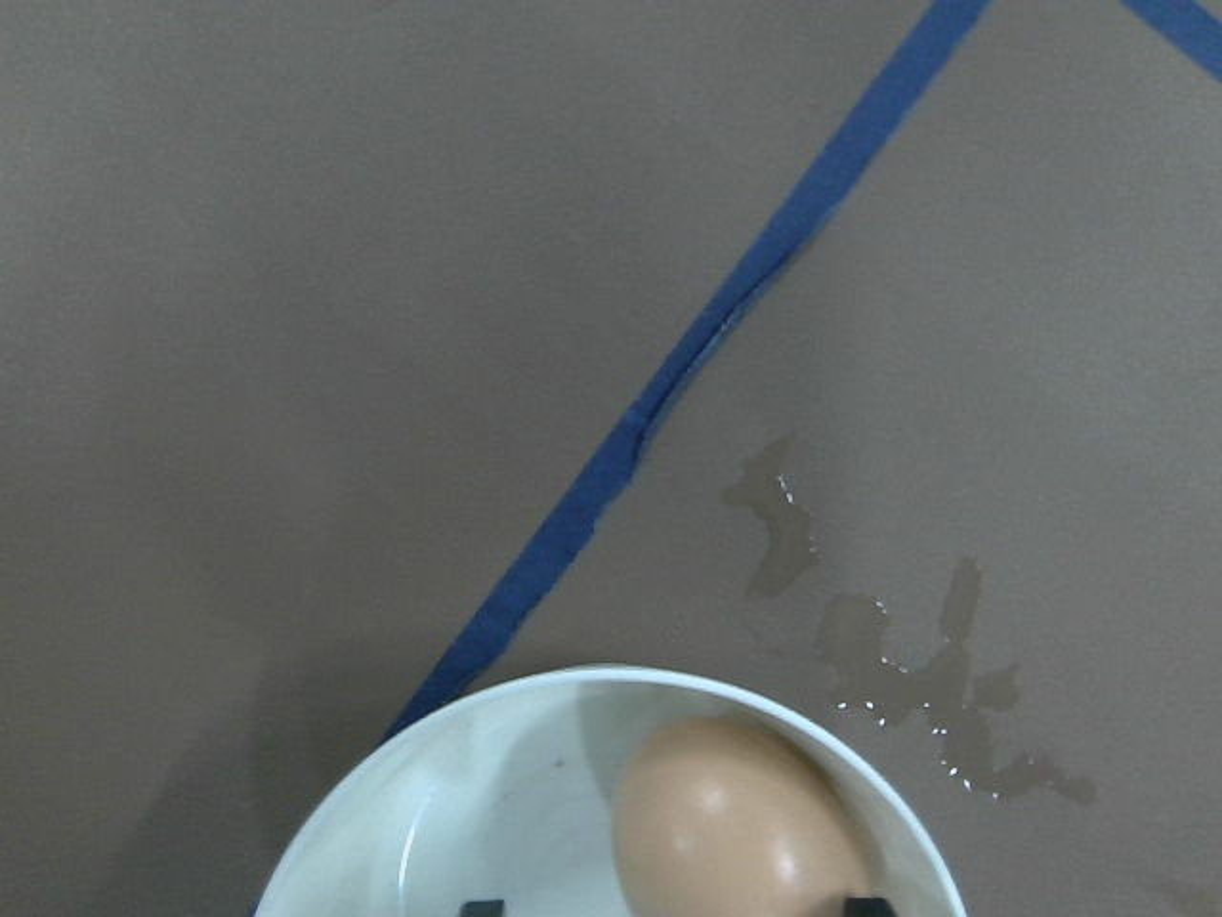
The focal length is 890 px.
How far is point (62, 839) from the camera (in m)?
0.191
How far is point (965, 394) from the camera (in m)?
0.191
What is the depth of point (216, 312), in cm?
18.7
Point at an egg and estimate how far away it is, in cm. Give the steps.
Location: (732, 826)
Opposite edges: (613, 817), (848, 817)
Size in the image = 848 − 613 = 235 px
Real size ≈ 4.7 cm
Depth = focal length × real size / size in the image = 890 × 4.7 / 235 = 17.8 cm
